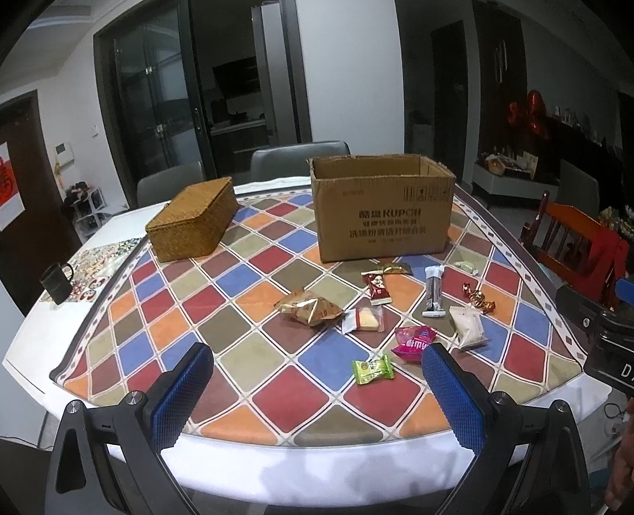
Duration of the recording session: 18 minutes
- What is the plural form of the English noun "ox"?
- Oxen
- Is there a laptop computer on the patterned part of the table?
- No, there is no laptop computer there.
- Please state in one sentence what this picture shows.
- The picture shows a table with a colourful diamond-patterned surface, holding a cardboard box, a woven box and several small wrapped items, with two gripper jaws in the foreground.
- Is the white packet at x=467, y=326 less than 10 centimetres away from where the picture was taken? (Y/N)
- N
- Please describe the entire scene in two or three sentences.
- A table with a multicoloured diamond pattern and white edges stands in an indoor room, bearing a cardboard box, a woven container and an assortment of small wrapped packets. Black robotic grippers with blue pads extend into the foreground. Chairs, dark doors and pale walls are visible in the background.
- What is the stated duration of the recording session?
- The stated duration is 18 minutes.
- closer to camera: the point at x=434, y=289 or the pink packet at x=415, y=343?
- the pink packet
